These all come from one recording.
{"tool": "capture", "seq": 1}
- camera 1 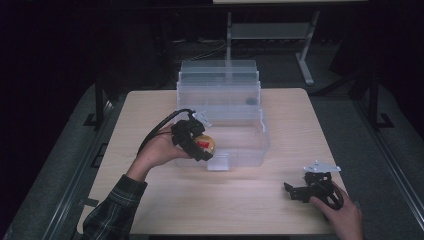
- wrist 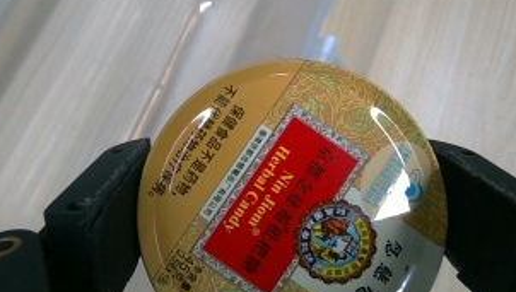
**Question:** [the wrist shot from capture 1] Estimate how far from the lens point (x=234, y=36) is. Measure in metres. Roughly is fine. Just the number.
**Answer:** 0.25

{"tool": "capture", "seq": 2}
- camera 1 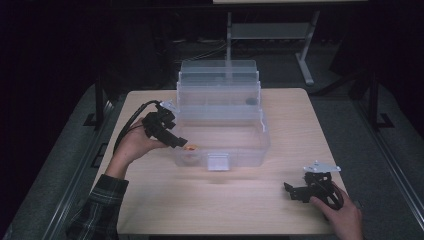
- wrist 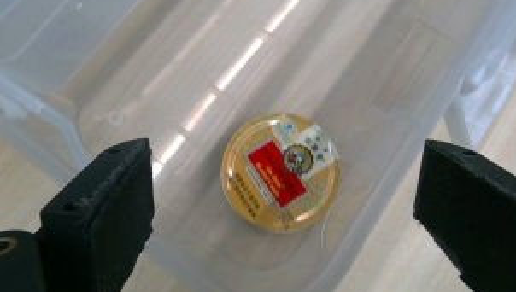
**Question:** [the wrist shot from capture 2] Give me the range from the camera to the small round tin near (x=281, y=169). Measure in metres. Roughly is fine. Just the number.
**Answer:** 0.22

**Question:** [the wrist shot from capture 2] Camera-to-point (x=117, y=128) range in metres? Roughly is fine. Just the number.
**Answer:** 0.25

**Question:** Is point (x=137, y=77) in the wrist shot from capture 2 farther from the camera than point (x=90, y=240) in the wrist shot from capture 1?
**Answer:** Yes

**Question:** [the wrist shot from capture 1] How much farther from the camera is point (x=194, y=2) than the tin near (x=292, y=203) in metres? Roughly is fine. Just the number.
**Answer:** 0.18

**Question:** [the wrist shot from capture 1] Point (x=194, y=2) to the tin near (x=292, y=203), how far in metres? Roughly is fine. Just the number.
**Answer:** 0.22

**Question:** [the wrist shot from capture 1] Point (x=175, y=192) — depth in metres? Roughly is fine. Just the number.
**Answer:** 0.08

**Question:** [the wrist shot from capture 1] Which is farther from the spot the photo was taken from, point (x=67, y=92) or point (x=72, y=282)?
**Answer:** point (x=67, y=92)

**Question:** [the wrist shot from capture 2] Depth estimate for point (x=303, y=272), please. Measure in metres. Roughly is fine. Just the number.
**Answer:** 0.23

